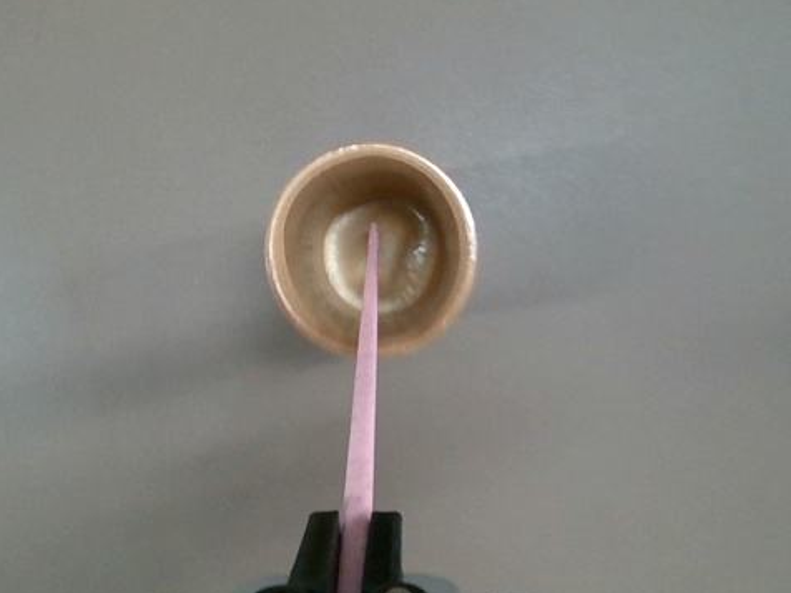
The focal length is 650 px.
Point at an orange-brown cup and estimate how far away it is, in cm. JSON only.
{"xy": [412, 261], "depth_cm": 35.1}
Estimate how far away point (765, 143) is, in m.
0.366
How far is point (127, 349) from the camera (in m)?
0.377
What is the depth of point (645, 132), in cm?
36.5
